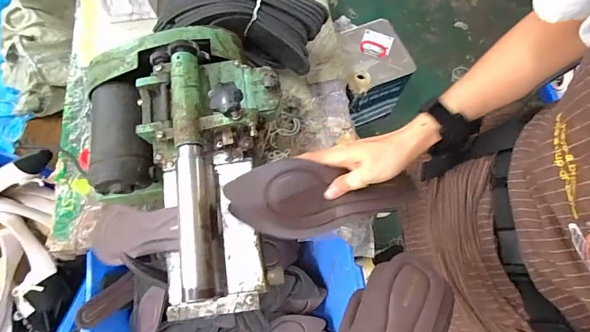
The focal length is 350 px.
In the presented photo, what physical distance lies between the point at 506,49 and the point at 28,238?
3.123 feet

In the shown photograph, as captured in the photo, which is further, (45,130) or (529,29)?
(45,130)

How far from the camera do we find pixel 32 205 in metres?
0.850

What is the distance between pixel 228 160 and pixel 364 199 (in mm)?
184

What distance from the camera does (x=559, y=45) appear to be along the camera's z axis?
36.0 cm

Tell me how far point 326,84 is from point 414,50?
0.995 meters

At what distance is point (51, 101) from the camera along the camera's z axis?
3.205 ft

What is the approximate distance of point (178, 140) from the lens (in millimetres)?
432

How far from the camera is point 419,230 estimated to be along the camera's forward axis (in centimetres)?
57.7

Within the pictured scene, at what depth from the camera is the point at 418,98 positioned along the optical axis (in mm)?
1547

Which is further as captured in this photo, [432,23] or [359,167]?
[432,23]

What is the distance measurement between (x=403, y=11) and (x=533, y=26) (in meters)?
1.406

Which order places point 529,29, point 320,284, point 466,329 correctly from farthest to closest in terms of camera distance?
point 320,284 > point 466,329 > point 529,29

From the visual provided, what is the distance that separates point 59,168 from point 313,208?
0.563 m

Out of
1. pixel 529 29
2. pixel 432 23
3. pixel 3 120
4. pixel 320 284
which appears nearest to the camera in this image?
pixel 529 29

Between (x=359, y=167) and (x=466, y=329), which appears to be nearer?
(x=359, y=167)

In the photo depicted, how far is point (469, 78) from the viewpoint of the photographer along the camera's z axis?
0.391 m

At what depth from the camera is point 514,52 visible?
0.378 metres

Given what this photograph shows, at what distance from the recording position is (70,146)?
716 mm

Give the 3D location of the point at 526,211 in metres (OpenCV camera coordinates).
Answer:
(0.221, 0.043, 0.348)

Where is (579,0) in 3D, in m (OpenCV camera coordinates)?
(0.225, -0.132, 0.281)

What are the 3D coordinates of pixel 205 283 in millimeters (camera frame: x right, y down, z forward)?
(-98, 127, 389)

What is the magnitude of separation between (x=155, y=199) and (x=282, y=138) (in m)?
0.272
